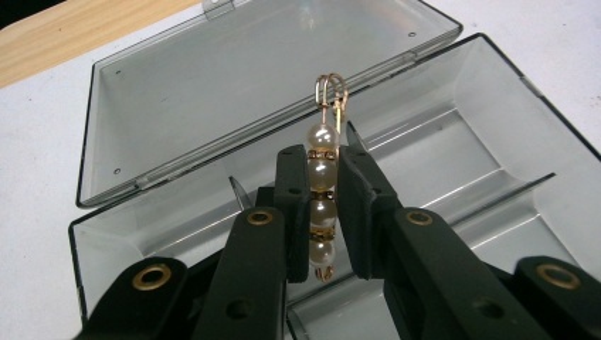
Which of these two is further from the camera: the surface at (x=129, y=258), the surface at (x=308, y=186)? surface at (x=129, y=258)
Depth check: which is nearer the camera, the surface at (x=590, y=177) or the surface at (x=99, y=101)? surface at (x=590, y=177)
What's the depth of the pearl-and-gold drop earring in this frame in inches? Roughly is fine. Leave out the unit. 4
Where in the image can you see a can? Not found.
